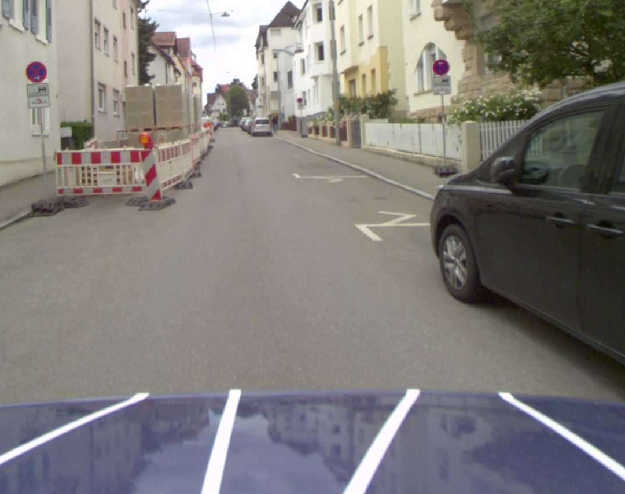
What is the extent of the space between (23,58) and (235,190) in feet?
23.8

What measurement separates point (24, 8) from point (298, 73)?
128ft

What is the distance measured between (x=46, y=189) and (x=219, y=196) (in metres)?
4.93

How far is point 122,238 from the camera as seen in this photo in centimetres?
785

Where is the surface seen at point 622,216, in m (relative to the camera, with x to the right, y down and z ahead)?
(1.53, -0.18, 2.94)

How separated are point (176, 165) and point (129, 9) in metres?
20.9

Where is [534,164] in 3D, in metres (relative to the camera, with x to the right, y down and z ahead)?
(1.47, -0.58, 3.78)

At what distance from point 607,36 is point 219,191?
8.10 meters

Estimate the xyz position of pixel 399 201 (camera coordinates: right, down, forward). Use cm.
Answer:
(167, -96, 1099)

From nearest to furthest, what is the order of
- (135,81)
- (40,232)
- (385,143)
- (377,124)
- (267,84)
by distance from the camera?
1. (40,232)
2. (385,143)
3. (377,124)
4. (135,81)
5. (267,84)

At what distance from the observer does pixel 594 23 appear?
7012 millimetres

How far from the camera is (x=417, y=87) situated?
21618 millimetres

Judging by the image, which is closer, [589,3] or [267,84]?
[589,3]

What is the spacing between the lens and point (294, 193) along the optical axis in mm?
11811

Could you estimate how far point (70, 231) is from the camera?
8457mm

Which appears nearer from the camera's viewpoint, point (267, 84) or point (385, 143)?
point (385, 143)

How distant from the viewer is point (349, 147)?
25.4m

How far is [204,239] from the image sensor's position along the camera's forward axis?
300 inches

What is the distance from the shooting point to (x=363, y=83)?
3004 centimetres

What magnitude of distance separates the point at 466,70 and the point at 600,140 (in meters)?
15.2

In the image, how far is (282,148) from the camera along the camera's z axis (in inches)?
1075

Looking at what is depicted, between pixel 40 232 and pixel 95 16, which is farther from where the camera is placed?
pixel 95 16

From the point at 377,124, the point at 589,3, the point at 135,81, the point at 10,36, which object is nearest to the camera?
the point at 589,3
